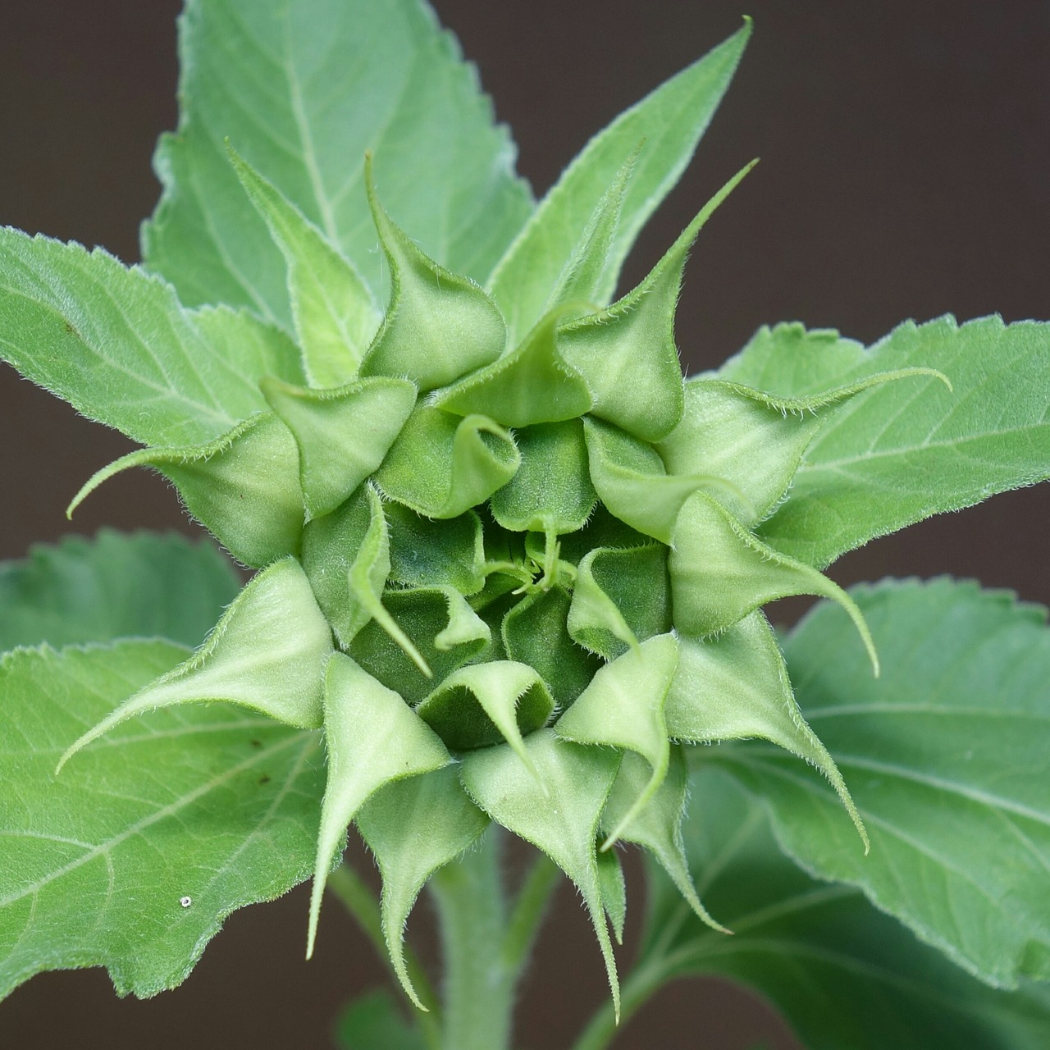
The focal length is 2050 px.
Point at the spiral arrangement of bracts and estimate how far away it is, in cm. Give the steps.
Position in the image: (497, 561)
Endpoints: (239, 157), (617, 996)
Size in pixels = sqrt((617 - 239)**2 + (996 - 157)**2) = 920 px
True size ~ 9.5 cm
Distance from the camera = focal length * true size / size in pixels = 2050 * 9.5 / 920 = 21.2 cm
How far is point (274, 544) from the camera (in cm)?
21.6
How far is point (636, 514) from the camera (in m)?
0.21
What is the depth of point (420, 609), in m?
0.21
